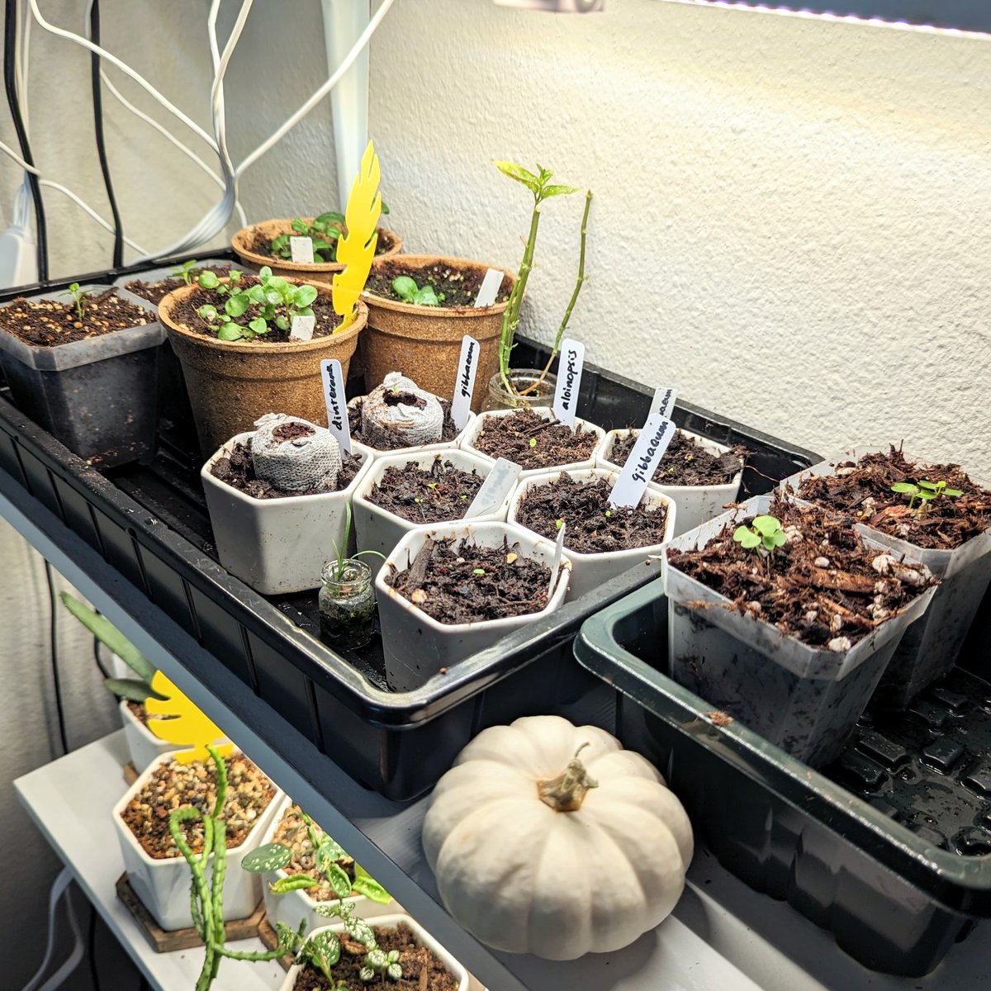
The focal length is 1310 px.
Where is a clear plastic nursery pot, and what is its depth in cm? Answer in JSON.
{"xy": [772, 660], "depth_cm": 45.1}
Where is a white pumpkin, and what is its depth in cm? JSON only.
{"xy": [556, 841], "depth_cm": 44.1}
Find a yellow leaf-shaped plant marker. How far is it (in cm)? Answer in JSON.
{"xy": [357, 238], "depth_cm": 66.6}
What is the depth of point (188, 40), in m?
0.878
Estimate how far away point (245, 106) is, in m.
0.900
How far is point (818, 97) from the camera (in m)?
0.575
